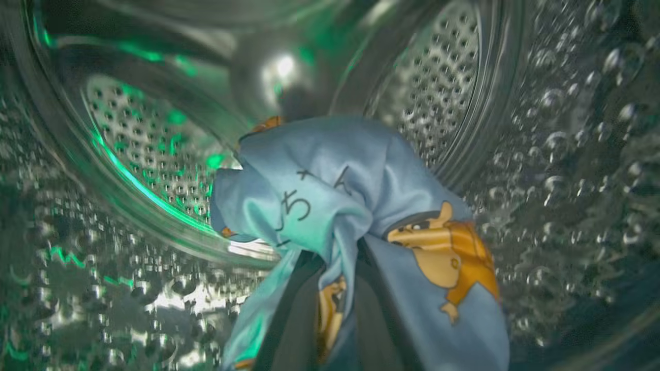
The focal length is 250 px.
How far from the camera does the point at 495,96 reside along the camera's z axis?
0.916 ft

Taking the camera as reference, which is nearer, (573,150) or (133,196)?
(573,150)

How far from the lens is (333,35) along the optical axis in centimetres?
23.6

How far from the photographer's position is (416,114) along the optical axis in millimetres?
293

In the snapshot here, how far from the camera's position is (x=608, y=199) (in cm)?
17.0

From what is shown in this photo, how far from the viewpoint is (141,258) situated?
10.94 inches

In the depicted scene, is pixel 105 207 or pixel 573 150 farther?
pixel 105 207

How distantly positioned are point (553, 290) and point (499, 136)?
0.164 meters

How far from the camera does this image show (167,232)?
318 millimetres

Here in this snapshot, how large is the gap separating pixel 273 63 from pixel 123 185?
9.02 inches

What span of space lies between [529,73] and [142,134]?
1.360 ft

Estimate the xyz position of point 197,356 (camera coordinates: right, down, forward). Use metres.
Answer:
(-0.130, 0.158, 0.244)

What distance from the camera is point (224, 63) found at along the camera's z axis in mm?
245

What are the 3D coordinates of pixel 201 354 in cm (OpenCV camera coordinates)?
(-12.8, 15.8, 24.7)

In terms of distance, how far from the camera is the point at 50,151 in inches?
9.58

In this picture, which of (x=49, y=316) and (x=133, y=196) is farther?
(x=133, y=196)

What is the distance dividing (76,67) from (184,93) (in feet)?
0.338

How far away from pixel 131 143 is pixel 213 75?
0.131 meters

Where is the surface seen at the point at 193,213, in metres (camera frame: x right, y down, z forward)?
(-0.180, 0.023, 0.334)

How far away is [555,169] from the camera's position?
0.211 metres

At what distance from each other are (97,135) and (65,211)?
8.9 centimetres
